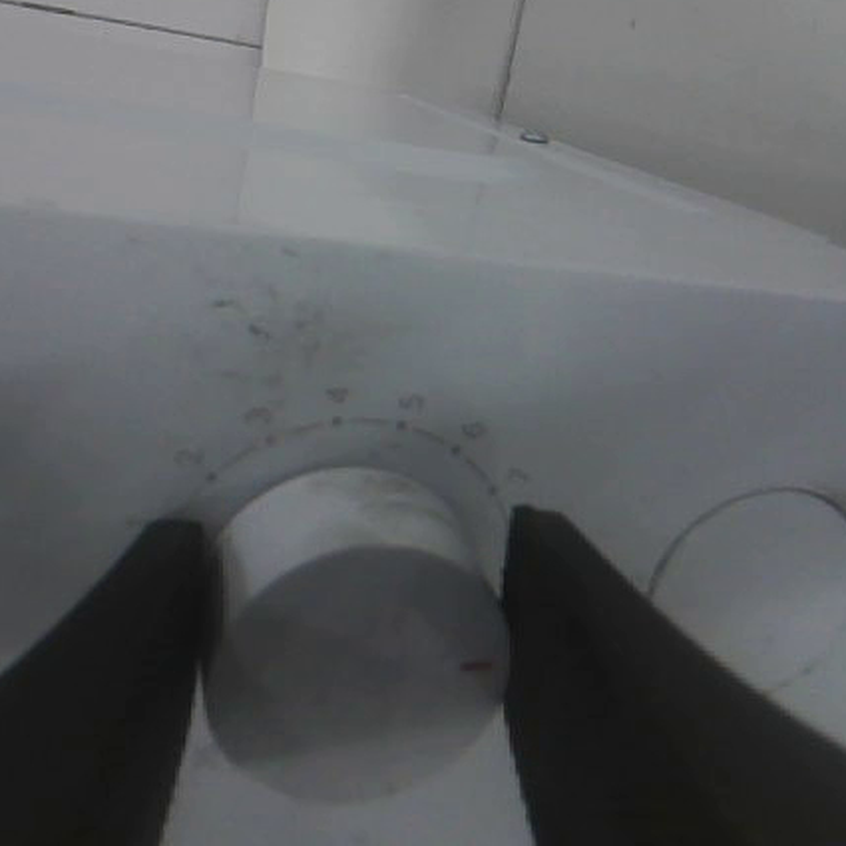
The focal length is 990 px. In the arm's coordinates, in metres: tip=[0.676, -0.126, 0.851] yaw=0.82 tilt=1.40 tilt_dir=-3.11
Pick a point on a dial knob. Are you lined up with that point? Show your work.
Dial knob: at (355, 657)
Spot straight below the gripper: (349, 588)
Gap right in the picture: about 0.006 m
Gap up in the picture: about -0.008 m
Picture right, in the arm's axes = (cos(yaw), sin(yaw)) = (cos(0.82), sin(0.82)) = (0.682, 0.731)
Picture up, in the arm's axes = (-sin(yaw), cos(yaw)) = (-0.731, 0.682)
Move = gap right * picture right + gap up * picture up = 0.006 * (0.682, 0.731) + (-0.008) * (-0.731, 0.682) = (0.010, -0.001) m
Goal = tip + move = (0.676, -0.126) + (0.010, -0.001) = (0.686, -0.127) m
Distance to move = sqrt(0.010^2 + (-0.001)^2) = 0.010 m
Lined up (within 0.02 m)? 0.010 < 0.02, so yes
